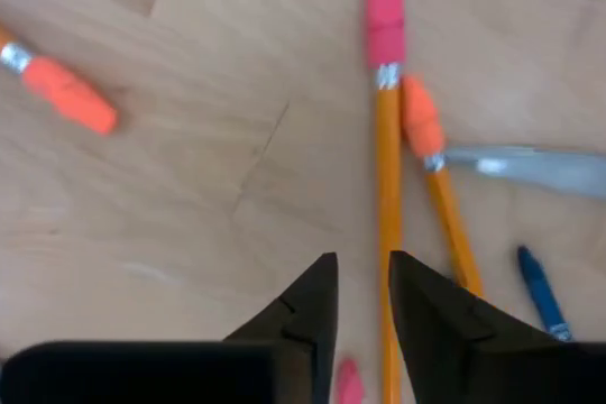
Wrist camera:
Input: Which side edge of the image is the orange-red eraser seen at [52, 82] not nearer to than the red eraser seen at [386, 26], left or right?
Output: right
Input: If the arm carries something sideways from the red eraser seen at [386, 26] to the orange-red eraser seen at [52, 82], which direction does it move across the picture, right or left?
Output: left
